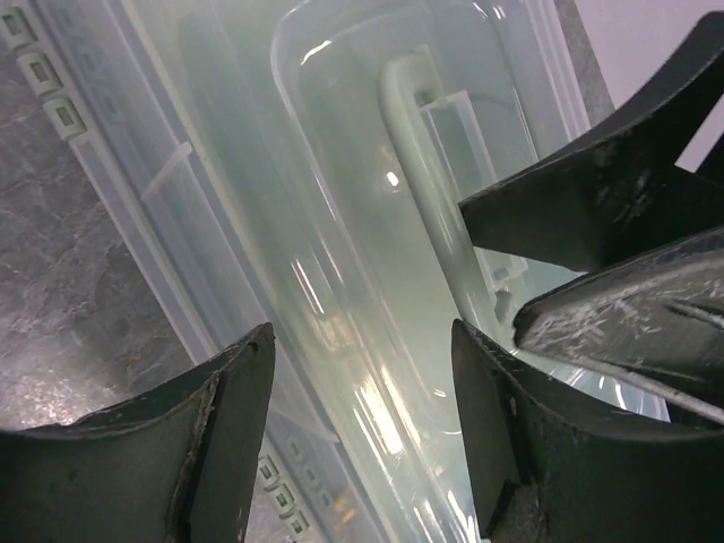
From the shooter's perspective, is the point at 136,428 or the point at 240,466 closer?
the point at 136,428

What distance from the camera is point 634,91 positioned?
1.979 ft

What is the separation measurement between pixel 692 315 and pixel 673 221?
2.86 inches

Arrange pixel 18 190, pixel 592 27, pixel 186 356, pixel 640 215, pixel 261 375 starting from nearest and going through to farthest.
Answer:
pixel 261 375, pixel 640 215, pixel 18 190, pixel 186 356, pixel 592 27

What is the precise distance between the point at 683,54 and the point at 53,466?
8.20 inches

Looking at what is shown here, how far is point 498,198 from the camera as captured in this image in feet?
0.53

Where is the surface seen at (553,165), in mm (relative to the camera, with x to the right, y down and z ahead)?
(66, -38, 157)

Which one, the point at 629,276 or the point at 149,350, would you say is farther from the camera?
the point at 149,350

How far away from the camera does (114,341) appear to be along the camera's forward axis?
0.30 metres

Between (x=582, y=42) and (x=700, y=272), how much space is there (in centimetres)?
58.1

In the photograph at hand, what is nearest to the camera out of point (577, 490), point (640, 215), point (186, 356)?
point (577, 490)

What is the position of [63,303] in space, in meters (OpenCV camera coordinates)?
(-0.200, 0.020, 0.287)

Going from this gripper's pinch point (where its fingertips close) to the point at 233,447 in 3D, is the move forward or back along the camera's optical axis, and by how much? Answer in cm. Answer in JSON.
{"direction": "back", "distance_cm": 4.7}

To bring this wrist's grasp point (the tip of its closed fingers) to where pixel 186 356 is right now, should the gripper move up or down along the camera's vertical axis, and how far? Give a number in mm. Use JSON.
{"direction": "down", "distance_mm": 42}

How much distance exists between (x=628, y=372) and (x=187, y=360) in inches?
11.54

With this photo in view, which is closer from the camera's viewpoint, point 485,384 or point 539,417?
point 539,417

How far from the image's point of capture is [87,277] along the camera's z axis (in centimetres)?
29.4

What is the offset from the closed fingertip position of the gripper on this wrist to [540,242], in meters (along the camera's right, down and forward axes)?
(0.069, -0.031, 0.023)

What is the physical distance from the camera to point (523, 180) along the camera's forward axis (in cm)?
15.9

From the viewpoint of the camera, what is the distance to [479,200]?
162 mm

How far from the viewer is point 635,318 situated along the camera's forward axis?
0.353 ft

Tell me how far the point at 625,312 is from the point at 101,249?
0.31 meters

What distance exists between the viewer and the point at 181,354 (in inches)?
12.69

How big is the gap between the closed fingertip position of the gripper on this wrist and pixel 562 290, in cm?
6.5

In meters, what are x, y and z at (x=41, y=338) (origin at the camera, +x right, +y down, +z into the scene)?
(-0.210, 0.042, 0.281)

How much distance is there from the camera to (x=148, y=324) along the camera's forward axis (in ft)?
1.02

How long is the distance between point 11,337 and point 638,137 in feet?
1.15
